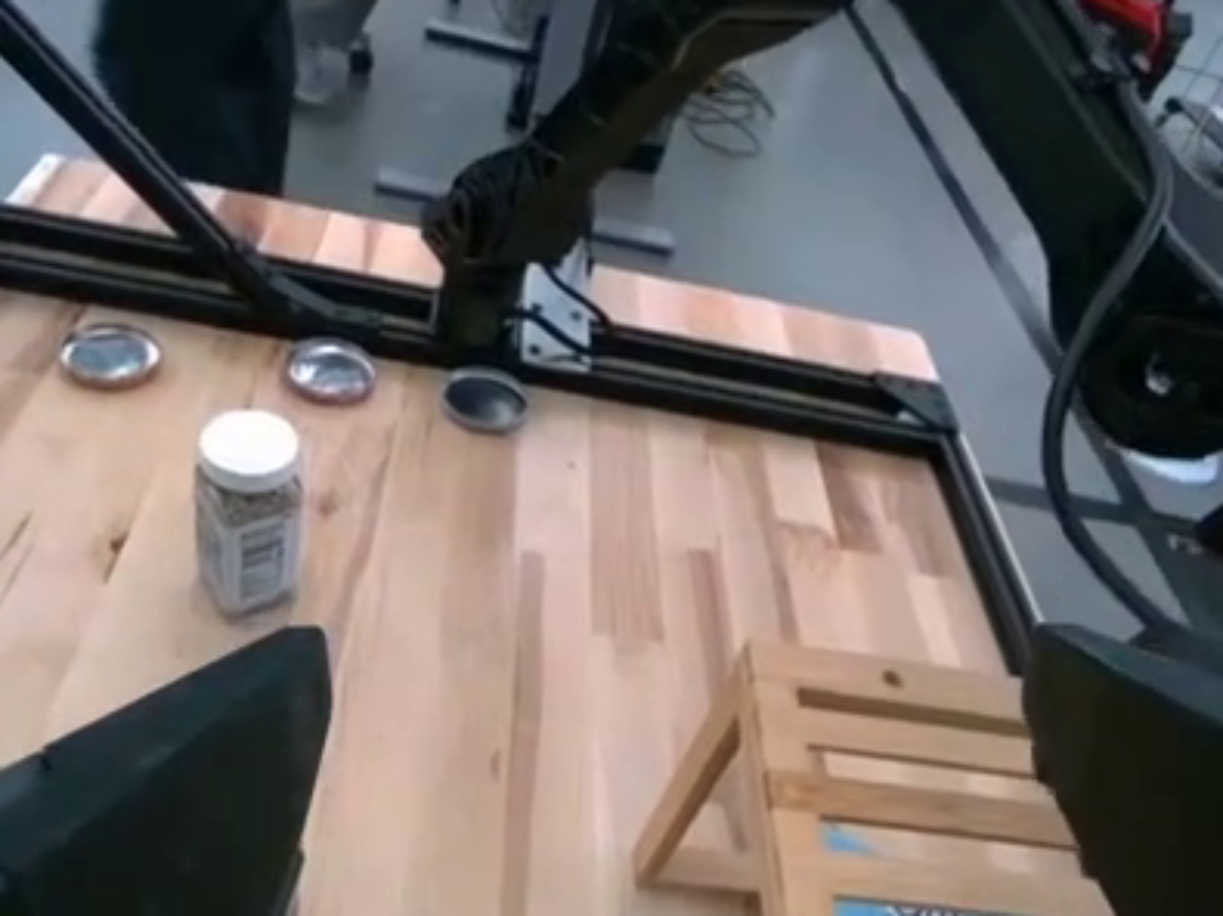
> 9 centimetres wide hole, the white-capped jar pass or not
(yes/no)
yes
